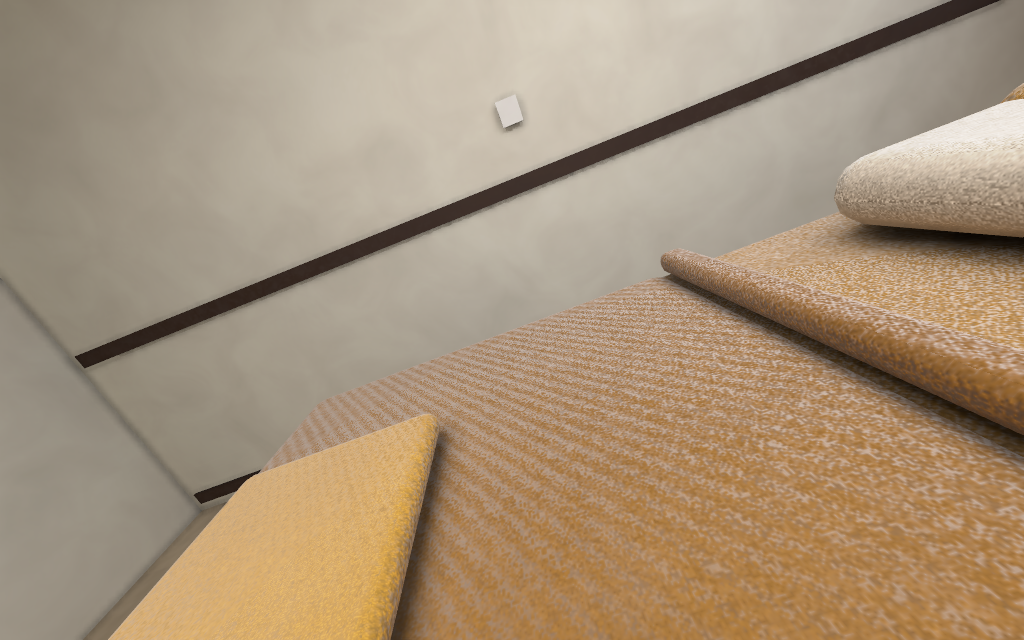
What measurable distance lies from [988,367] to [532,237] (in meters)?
1.532

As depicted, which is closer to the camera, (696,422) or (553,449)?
(696,422)

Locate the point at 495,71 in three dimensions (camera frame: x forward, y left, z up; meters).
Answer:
(1.518, 0.067, 1.016)

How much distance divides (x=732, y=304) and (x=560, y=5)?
146.2cm

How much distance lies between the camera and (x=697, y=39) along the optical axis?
1512 mm

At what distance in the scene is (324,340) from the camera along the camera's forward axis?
6.105 ft

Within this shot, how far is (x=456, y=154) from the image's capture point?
5.288 feet

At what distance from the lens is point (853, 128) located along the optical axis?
5.403 ft

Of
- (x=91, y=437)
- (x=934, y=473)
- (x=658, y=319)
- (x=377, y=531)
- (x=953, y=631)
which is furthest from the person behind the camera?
(x=91, y=437)

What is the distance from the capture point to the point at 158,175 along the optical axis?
1.588 metres

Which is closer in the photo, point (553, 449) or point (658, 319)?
point (553, 449)

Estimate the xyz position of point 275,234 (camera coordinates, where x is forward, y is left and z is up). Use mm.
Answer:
(1687, 1075, 389)

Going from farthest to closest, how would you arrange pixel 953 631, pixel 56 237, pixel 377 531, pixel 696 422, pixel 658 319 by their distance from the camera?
pixel 56 237 → pixel 658 319 → pixel 696 422 → pixel 377 531 → pixel 953 631

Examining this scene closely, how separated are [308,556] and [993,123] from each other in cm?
107.7

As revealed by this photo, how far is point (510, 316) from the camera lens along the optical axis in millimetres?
1862

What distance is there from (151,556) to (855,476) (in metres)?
2.811

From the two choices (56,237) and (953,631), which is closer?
(953,631)

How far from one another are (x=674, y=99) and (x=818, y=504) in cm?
173.8

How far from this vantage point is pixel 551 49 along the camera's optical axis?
1502mm

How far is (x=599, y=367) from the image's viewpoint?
60.6 centimetres

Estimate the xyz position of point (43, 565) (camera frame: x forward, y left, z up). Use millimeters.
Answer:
(1510, 1906, -999)

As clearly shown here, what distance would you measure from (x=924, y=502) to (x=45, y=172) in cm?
272.1

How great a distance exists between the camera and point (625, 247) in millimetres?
1775
